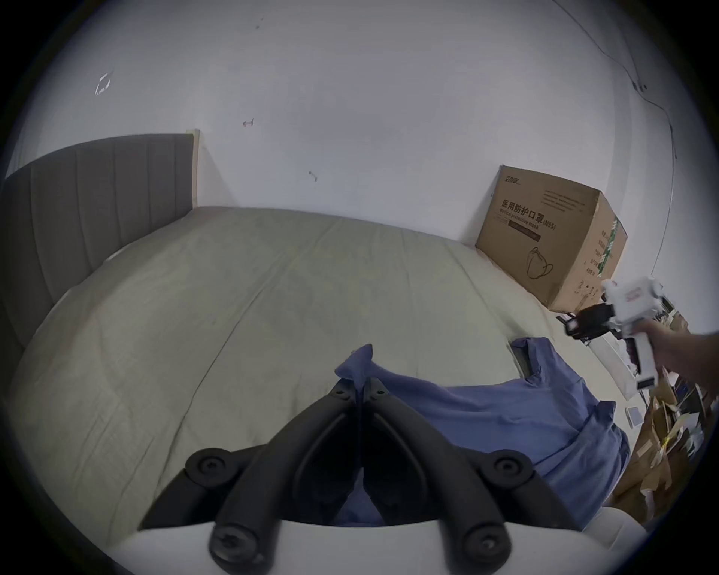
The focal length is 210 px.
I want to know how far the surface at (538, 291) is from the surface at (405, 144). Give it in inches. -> 33.0 inches
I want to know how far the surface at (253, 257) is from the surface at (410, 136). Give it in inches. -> 32.7 inches
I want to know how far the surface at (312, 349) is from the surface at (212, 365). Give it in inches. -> 5.3 inches
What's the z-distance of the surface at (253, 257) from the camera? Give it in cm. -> 45.7 centimeters
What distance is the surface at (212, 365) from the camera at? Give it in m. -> 0.211 meters
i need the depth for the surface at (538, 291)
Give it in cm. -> 65.2 centimeters
